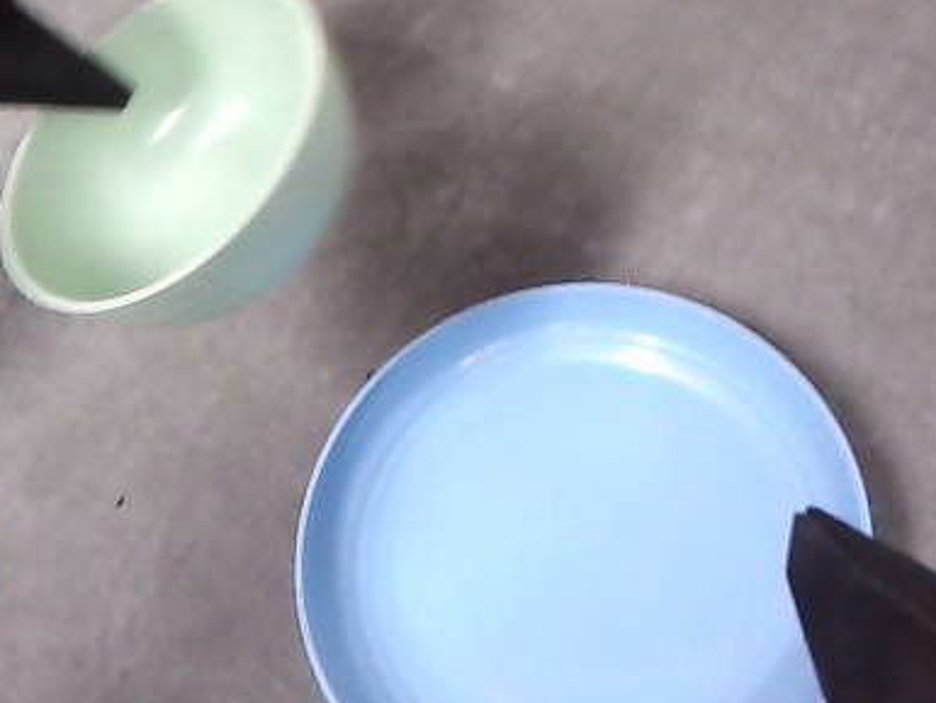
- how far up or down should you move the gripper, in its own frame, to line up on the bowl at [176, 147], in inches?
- down by 1.3 in
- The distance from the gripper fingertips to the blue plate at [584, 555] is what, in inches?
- 11.5 in
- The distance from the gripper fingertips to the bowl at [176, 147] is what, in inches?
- 12.9 in
